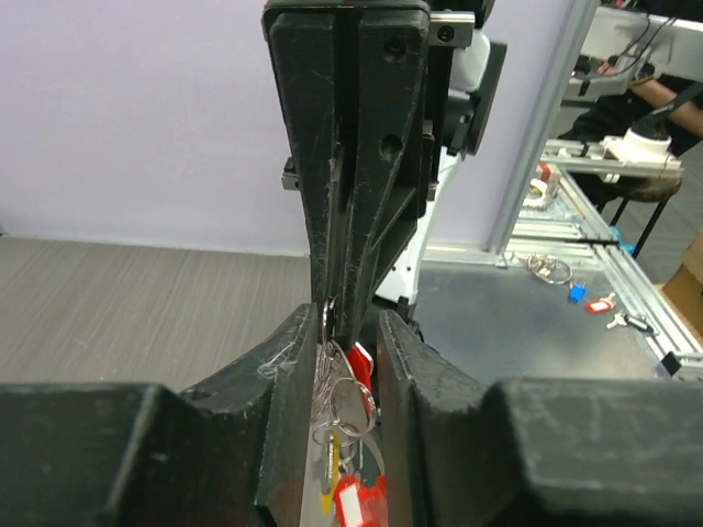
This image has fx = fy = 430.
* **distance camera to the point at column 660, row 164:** 117.4 cm
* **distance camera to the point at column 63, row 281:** 72.0 cm
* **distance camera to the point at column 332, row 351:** 16.8 cm
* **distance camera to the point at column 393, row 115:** 15.1 cm
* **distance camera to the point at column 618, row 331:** 72.4 cm
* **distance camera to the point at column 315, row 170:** 16.2 cm
